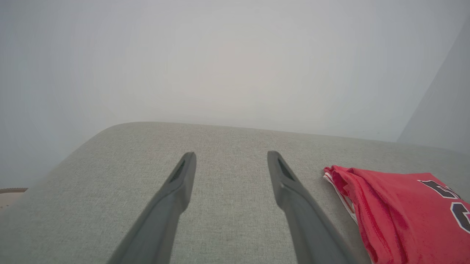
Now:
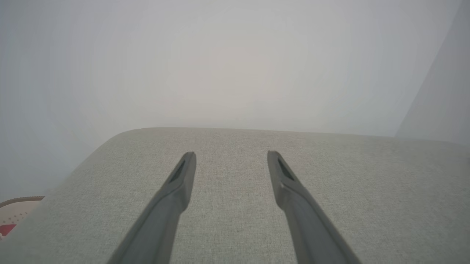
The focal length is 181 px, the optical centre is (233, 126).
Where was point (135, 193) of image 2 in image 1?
[119, 191]
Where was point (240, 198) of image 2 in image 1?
[232, 202]
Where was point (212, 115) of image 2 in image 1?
[209, 112]
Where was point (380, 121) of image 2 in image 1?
[382, 125]
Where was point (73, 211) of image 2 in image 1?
[52, 208]
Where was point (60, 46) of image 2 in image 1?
[53, 32]
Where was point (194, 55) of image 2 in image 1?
[192, 48]
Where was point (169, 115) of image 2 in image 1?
[165, 109]
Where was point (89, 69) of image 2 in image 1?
[82, 58]
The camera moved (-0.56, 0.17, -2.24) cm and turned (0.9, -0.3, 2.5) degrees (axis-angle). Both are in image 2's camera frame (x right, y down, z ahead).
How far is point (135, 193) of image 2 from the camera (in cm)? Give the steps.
Match in image 1: (119, 191)
Lens distortion: small
Corrected for the turn = (119, 191) rotated by (-0.9, 0.3, -2.5) degrees = (123, 199)
Disparity in x = 123 - 135 = -12 px
Pixels from centre = 123 - 233 = -110 px
Depth = (focal length * move right - pixels from centre * move ahead) / disparity = (181 * (-0.56) - (-110) * (-2.24)) / (-12) = (-101.36 - 246.4) / (-12) = -347.76 / (-12) = 29.0 cm
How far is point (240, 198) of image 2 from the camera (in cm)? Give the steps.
Match in image 1: (232, 202)
Lens distortion: small
Corrected for the turn = (232, 202) rotated by (-0.9, 0.3, -2.5) degrees = (236, 205)
Disparity in y = 205 - 198 = 7 px, too small to triangulate
Estimated depth ~ 27.4 cm
